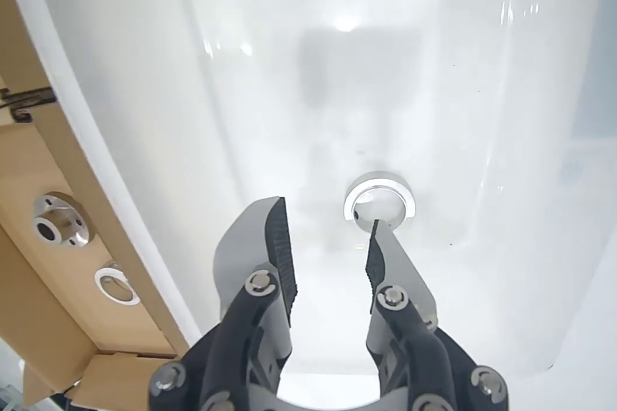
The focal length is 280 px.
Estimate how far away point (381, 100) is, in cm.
17.1
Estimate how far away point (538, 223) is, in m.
0.201
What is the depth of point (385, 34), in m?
0.153
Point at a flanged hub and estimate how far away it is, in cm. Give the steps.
Position in the image: (61, 220)
Edges: (62, 245), (66, 194)
Span in the image = √((66 - 62)² + (245 - 194)²) = 51 px
True span ≈ 4.4 cm
Depth = focal length × true span / span in the image = 280 × 4.4 / 51 = 24.2 cm
